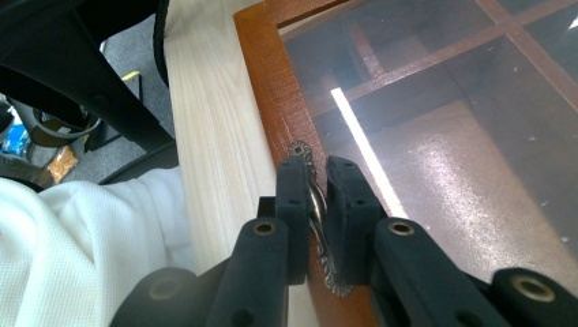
Q1. Out of the brass handle located at (321,225) and the point at (401,168), which one is the farther away?
A1. point at (401,168)

Q2. Compute the depth of the point at (476,258) in camera coordinates. (Unit: inches)
A2. 5.8

Q3. Is the point at (521,74) farther from the camera than the point at (49,59), or is it the other way around?
A3. point at (49,59)

Q4. does the point at (77,254) sit closer to the lens than the point at (49,83) does
A4. Yes.

Q5. What's the range from the camera to the point at (468,132) (inches)?
A5. 7.3

Q6. Report the point-to-point distance between the brass handle located at (321,225) and the point at (401,168). (Unit: inches)
A6. 3.9

